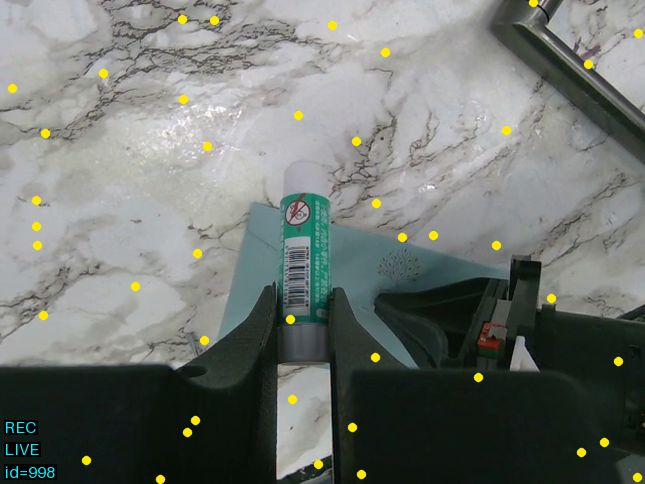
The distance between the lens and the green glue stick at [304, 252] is 13.6 cm.
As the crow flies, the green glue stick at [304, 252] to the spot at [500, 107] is 19.3 cm.
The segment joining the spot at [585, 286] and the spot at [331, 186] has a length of 21.7 cm.
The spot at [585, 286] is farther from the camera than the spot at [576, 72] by 7.9 cm.
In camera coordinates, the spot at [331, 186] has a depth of 25.8 cm.
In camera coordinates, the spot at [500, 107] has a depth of 25.5 cm.
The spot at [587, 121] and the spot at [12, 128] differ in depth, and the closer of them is the spot at [12, 128].
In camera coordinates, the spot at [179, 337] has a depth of 27.7 cm.
